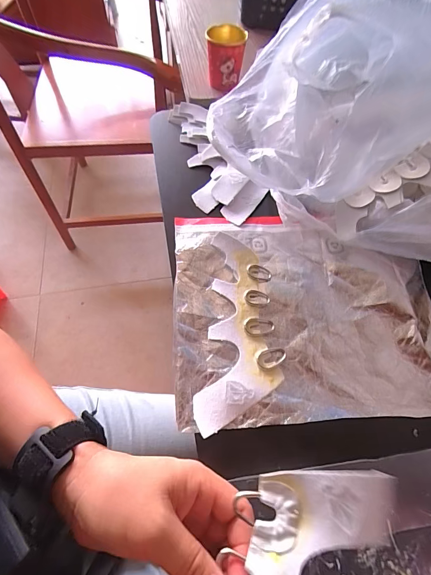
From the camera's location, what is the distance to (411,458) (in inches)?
10.63

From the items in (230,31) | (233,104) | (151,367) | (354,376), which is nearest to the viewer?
(354,376)

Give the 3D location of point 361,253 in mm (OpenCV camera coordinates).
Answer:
(180, -43, 389)

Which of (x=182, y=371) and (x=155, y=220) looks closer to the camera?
(x=182, y=371)

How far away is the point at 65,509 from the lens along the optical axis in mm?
193

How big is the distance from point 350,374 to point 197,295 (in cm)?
17.8

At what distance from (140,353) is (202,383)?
83.7 cm

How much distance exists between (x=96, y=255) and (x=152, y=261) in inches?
9.12

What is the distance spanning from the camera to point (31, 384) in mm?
247

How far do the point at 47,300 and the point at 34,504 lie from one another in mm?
1061

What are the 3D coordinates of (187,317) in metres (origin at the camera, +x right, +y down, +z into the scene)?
(-0.030, 0.031, 0.339)

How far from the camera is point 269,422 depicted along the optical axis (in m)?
0.29

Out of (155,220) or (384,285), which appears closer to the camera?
(384,285)

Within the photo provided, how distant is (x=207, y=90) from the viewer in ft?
1.75

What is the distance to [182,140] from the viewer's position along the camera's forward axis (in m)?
0.49

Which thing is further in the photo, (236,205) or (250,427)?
(236,205)

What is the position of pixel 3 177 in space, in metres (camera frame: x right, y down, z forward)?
(-0.980, -0.510, 1.456)

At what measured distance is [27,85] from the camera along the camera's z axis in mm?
997

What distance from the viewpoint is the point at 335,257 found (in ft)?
1.28

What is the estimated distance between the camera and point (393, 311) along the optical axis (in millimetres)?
349

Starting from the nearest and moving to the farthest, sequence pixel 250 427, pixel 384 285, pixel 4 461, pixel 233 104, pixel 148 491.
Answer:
pixel 148 491
pixel 4 461
pixel 250 427
pixel 384 285
pixel 233 104

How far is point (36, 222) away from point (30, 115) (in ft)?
1.29

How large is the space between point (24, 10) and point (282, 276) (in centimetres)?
129.6
